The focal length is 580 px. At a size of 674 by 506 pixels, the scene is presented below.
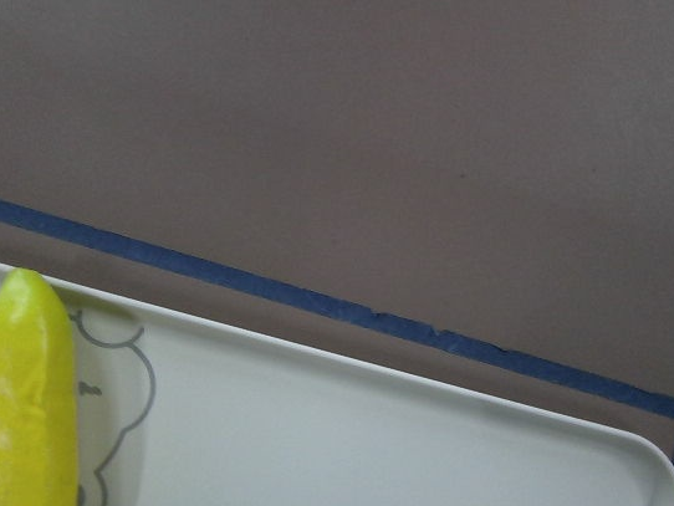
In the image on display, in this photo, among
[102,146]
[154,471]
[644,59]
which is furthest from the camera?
[644,59]

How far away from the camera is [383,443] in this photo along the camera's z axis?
0.266 meters

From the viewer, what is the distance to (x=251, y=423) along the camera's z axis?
0.866ft

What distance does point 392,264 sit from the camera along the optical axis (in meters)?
0.279

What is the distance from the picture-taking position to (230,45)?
11.44 inches

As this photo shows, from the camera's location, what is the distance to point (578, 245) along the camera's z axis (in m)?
0.286

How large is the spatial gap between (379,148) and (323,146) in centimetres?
2.8

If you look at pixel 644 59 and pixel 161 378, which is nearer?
pixel 161 378

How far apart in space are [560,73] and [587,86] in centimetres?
1.6

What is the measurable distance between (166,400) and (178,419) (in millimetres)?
10

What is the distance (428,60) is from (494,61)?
3.4cm

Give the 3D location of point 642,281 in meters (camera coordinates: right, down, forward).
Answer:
(0.152, 0.014, 0.285)

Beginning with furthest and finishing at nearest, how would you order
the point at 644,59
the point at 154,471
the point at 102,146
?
the point at 644,59, the point at 102,146, the point at 154,471

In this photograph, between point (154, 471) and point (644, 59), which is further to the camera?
point (644, 59)

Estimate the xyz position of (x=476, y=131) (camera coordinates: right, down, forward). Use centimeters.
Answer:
(7.0, -6.1, 29.1)

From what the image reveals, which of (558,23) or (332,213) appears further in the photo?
(558,23)

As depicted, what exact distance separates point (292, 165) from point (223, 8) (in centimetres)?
8.7

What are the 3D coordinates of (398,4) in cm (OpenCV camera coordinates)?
(3.1, -12.7, 29.8)

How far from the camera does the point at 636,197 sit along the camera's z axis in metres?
0.291

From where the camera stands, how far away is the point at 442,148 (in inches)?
11.37

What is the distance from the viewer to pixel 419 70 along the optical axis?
0.964ft

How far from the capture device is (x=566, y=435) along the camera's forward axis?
0.882 ft

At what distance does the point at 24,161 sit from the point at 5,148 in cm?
1.1
